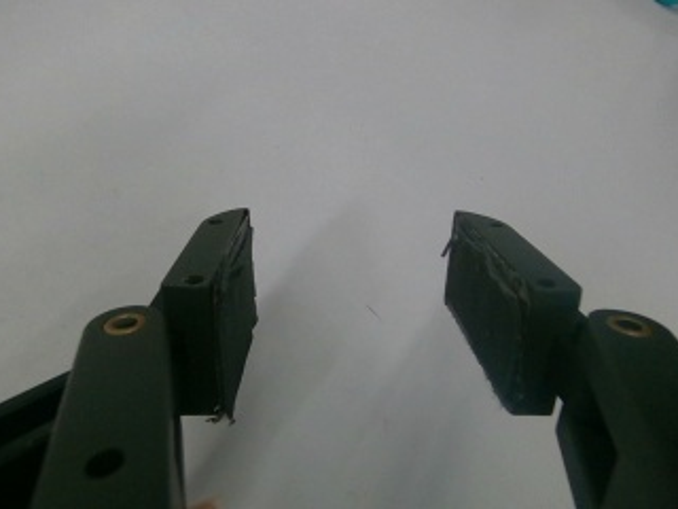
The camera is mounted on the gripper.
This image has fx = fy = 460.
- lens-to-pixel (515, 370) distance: 0.079 m
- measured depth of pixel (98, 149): 0.142 m
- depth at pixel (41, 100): 0.145 m
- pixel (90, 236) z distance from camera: 0.131 m
